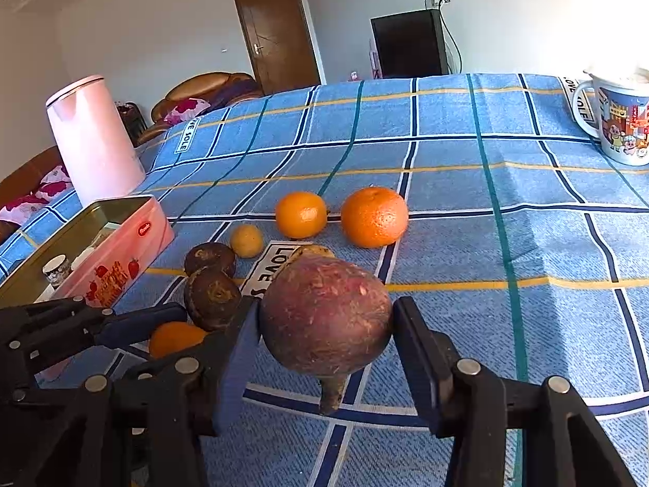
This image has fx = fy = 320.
Were the larger bright orange at 374,215 and the small tan round fruit at 247,239 placed side by side, the wider one would be the larger bright orange.
If the larger bright orange at 374,215 were picked up and set down at the small tan round fruit at 247,239, it would have traveled across the image to the left.
Seen from the camera, the offset of the larger bright orange at 374,215 from the dark purple-brown root-like fruit at 325,312 is 0.032 meters to the right, 0.032 meters up and 0.106 meters forward.
In distance from the camera, the small tan round fruit at 247,239 compared with the dark purple-brown root-like fruit at 325,312 is farther.
